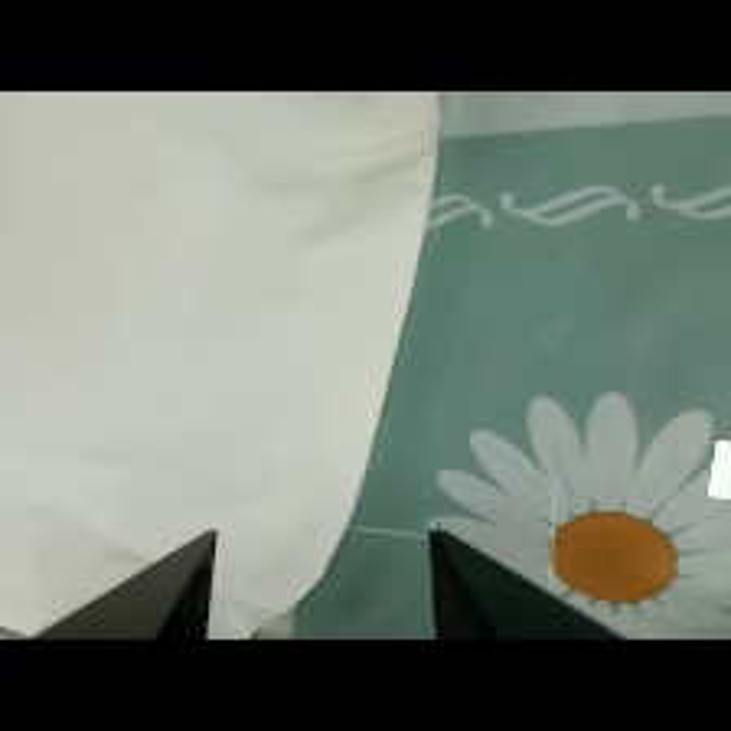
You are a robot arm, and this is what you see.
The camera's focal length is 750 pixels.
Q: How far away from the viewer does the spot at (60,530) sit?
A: It's roughly 0.343 m from the lens.
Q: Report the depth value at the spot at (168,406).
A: I'd say 0.274 m.
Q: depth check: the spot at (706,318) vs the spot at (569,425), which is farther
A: The spot at (569,425), by depth.
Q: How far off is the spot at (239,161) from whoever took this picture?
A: Maybe 0.212 m.
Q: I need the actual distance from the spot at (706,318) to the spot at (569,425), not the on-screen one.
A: Close to 0.047 m.
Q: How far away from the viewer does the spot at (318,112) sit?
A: The camera is 0.197 m from the spot at (318,112).
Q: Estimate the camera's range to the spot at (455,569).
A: The spot at (455,569) sits about 0.171 m away.
